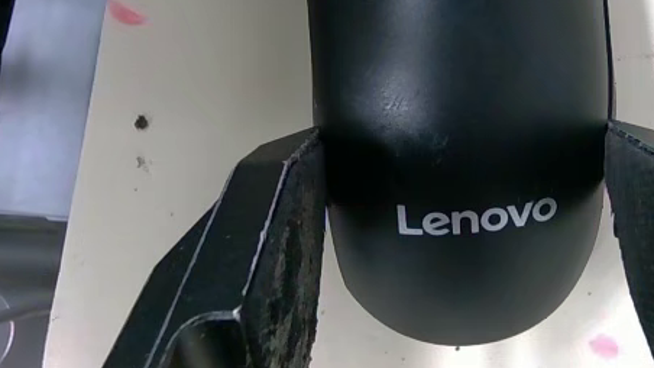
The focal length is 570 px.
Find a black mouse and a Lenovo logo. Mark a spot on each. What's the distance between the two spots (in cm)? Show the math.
Black mouse: at (457, 7), depth ≈ 9.3 cm
Lenovo logo: at (492, 219), depth ≈ 8.8 cm
Offset across the image ≈ 3.4 cm
Depth offset = 9.3 − 8.8 = 0.5 cm
Total distance = √(offset across the image² + depth offset²) = √(3.4² + 0.5²) = 3.4 cm
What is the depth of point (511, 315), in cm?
9.3
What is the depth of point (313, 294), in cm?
8.4
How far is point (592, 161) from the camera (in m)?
0.095
